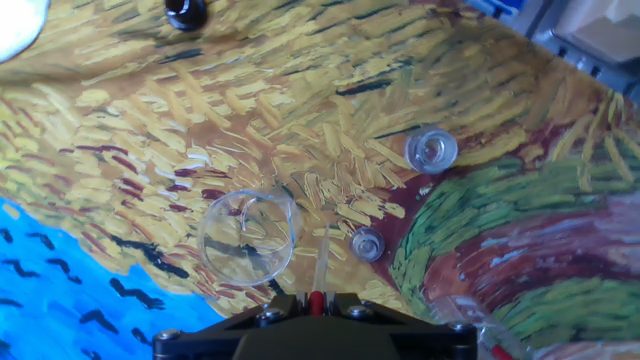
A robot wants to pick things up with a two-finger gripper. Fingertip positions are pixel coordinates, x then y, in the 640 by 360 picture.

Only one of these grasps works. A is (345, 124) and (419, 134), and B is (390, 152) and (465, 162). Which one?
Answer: B

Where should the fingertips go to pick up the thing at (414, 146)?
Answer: [[427, 183], [428, 120]]

